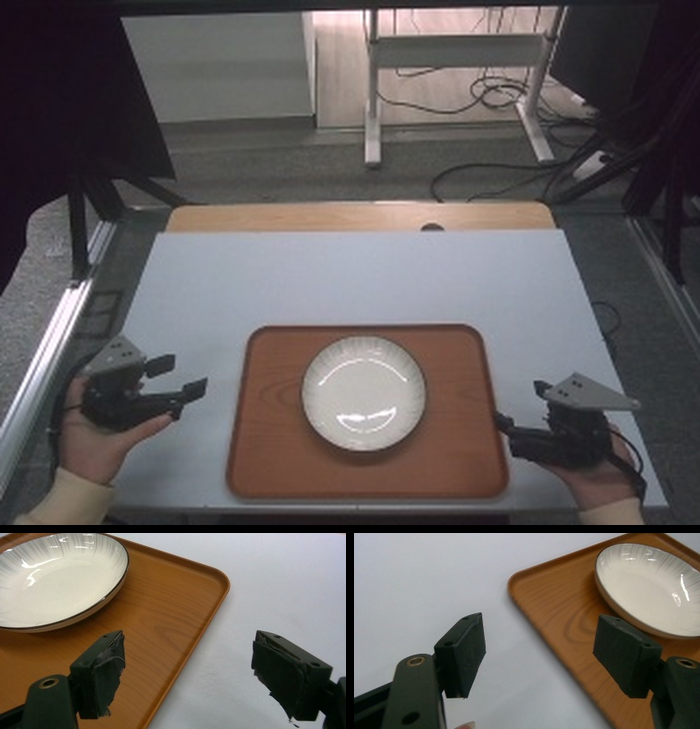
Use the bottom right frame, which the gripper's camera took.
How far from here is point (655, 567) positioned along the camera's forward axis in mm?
304

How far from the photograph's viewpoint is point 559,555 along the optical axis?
31.2 centimetres

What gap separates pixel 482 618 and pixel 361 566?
252mm

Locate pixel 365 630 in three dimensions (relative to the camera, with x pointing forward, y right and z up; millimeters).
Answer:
(196, -177, 1)

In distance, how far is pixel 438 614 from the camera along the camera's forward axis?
0.21m

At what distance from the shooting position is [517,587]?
0.840ft

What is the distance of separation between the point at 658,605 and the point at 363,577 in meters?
0.42

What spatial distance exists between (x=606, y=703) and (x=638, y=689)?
122 millimetres

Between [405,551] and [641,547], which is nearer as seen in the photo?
[405,551]

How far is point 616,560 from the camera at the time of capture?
0.30 m

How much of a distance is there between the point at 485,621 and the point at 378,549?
0.21 metres

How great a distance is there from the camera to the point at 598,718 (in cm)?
17.8

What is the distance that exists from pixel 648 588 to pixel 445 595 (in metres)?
0.31

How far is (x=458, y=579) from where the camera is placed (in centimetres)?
25.2

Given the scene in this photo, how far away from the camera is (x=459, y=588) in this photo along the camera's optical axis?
24.4 centimetres

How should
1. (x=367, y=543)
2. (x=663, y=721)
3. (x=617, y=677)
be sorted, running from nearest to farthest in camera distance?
1. (x=663, y=721)
2. (x=617, y=677)
3. (x=367, y=543)

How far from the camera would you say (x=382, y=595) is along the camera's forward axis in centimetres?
22.3

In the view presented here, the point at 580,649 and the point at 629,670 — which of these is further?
the point at 580,649

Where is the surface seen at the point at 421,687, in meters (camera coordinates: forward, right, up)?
(0.059, -0.035, -0.019)

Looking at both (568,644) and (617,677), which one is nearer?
(617,677)

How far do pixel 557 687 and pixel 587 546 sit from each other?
279mm

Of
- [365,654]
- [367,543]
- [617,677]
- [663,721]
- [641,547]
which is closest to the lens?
[663,721]

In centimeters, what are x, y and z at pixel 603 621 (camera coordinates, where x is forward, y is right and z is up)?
(9.9, 4.3, 0.5)
